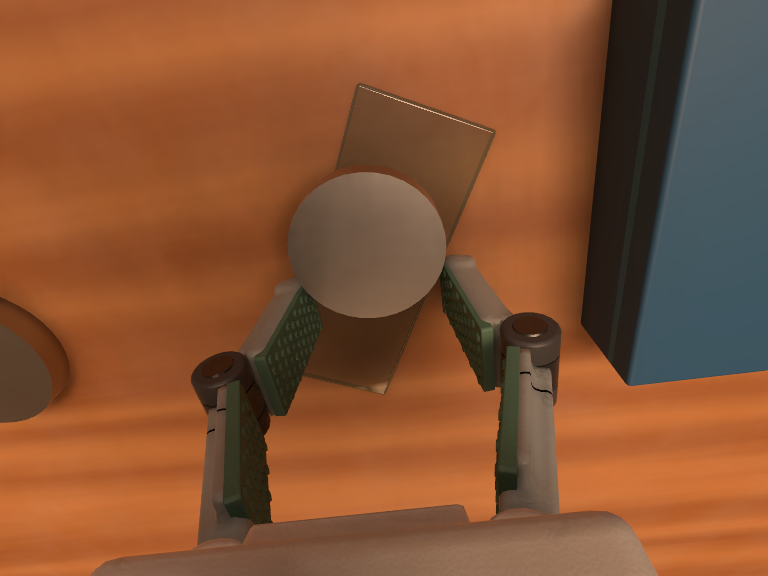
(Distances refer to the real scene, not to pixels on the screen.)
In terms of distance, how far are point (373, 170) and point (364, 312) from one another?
53mm

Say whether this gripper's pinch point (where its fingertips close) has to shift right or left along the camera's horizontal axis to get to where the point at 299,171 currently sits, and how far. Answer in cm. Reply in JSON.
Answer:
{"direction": "left", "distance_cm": 3.1}

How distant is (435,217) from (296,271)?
53mm

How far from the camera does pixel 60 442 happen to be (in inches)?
9.42

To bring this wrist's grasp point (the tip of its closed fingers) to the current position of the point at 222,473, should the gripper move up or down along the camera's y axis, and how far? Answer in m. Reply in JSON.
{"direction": "down", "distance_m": 0.032}

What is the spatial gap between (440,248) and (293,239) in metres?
0.052

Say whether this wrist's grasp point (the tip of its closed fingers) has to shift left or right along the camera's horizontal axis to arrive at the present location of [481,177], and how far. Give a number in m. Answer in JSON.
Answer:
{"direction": "right", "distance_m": 0.042}

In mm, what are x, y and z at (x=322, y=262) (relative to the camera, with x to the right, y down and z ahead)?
(-22, -9, 148)

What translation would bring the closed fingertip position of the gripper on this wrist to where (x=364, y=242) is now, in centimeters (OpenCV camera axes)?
(-0.5, -2.3, -1.4)

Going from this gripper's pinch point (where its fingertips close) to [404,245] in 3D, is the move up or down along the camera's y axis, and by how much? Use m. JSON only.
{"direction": "up", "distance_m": 0.022}

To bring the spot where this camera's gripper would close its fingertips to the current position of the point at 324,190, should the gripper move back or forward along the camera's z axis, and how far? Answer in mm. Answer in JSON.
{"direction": "back", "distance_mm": 23}

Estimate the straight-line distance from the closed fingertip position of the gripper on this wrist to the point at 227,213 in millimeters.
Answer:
75

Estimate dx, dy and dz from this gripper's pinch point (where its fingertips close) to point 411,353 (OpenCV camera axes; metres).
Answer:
(0.016, 0.026, 0.052)

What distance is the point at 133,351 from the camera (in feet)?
0.682

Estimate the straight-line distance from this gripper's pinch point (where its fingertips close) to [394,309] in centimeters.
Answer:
0.6

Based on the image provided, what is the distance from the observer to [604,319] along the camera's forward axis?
17.4 cm

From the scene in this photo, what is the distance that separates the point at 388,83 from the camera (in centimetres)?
15.0

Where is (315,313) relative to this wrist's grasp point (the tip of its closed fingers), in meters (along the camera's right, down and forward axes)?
(-0.025, 0.003, 0.007)

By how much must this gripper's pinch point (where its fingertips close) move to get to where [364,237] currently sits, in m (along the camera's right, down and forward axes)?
(-0.004, -0.025, -0.014)

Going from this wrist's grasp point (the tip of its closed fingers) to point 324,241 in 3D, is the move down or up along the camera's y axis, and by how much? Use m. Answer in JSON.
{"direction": "up", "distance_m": 0.023}
